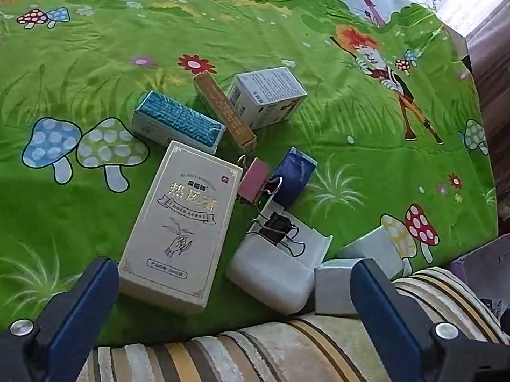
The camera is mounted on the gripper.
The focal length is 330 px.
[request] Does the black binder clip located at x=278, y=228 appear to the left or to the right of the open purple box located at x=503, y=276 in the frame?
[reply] left
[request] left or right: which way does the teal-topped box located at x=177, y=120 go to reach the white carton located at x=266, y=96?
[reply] right
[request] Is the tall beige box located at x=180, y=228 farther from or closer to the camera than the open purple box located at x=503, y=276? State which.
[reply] closer
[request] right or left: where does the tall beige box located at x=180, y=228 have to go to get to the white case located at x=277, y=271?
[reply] right
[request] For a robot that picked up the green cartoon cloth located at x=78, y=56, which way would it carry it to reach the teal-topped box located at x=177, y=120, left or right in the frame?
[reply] right
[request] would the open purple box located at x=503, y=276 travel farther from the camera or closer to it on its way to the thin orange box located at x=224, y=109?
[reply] closer
